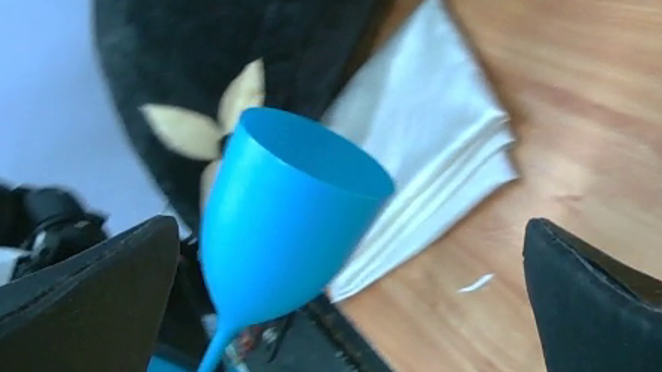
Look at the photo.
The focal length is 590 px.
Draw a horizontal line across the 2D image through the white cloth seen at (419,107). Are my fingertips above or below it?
The fingertips appear below the white cloth seen at (419,107) in the 2D image.

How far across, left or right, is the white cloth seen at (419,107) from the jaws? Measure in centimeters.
Approximately 4.7 cm to the right.

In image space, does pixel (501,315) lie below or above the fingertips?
In the image, pixel (501,315) is below the fingertips.

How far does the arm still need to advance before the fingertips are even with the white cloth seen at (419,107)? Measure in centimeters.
28.9 cm.

